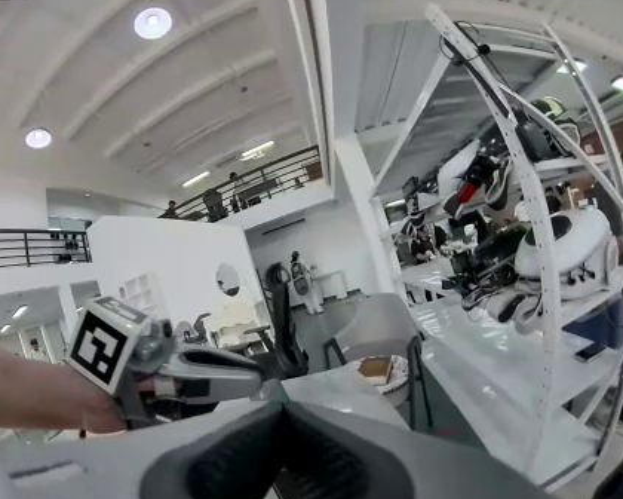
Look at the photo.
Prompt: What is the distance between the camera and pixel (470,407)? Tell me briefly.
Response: The depth of pixel (470,407) is 107.4 centimeters.

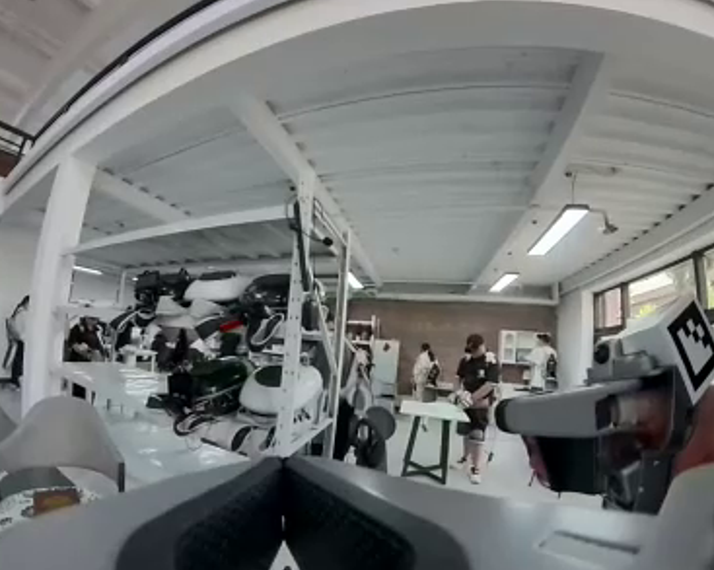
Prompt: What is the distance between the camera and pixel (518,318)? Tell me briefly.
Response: The depth of pixel (518,318) is 518.4 centimeters.

